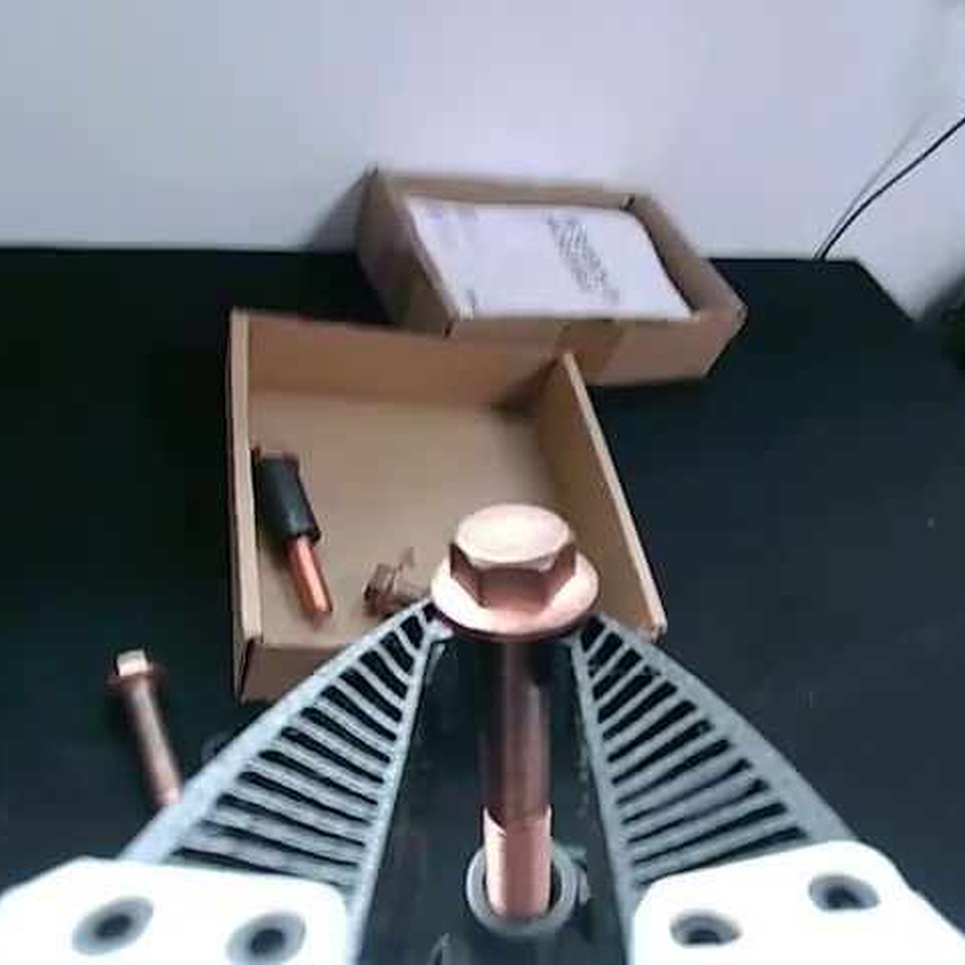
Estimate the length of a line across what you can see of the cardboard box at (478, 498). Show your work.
True span ~ 15.8 cm
Edges: (233, 506), (623, 494)
Apparent span = sqrt((623 - 233)**2 + (506 - 494)**2) = 390 px
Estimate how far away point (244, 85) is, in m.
0.392
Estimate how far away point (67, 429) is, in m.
0.363
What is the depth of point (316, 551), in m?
0.357
